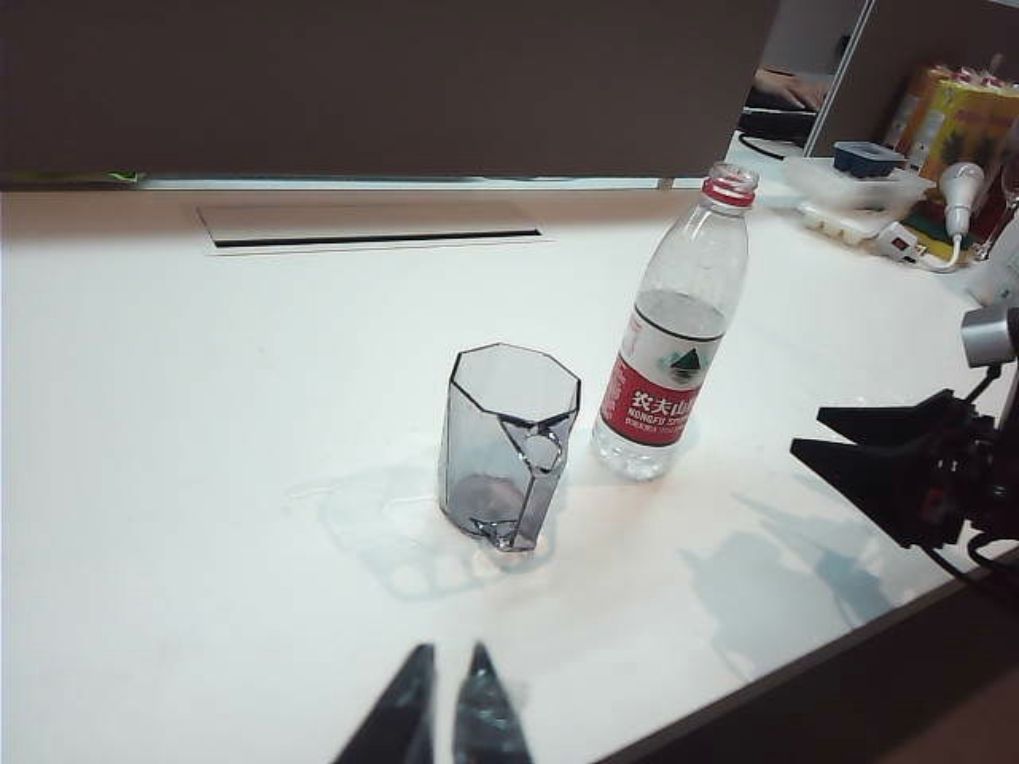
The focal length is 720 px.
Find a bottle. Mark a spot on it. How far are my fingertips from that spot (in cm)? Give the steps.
Where the fingertips would meet: pixel (452, 673), depth ≈ 9.5 cm
Bottle: pixel (688, 295), depth ≈ 46.1 cm
Ahead = object depth - fingertip depth = 46.1 - 9.5 = 36.6 cm
Right of the fingertips ≈ 11.5 cm
Down from the fingertips ≈ -9.5 cm
Total distance = √(ahead² + right² + down²) = √(36.6² + 11.5² + (-9.5)²) = 39.5 cm
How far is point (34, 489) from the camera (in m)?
0.42
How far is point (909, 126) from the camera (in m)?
1.24
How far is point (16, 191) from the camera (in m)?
0.71
